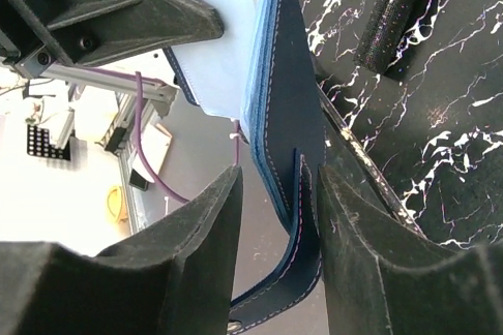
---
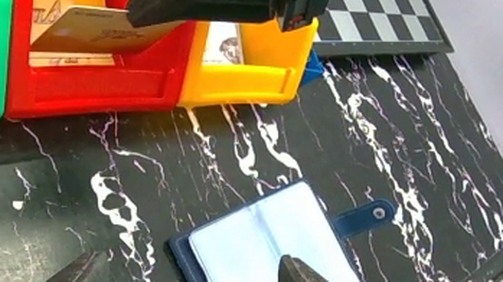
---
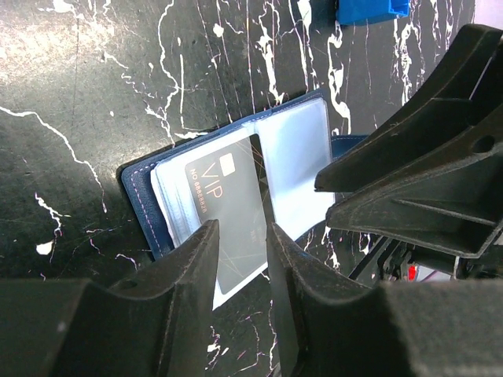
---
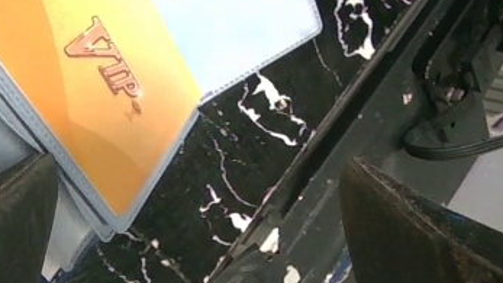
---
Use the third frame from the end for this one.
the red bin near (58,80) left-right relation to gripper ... Left
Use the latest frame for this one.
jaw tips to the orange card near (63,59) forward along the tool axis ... 2 cm
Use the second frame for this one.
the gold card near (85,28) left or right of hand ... Left
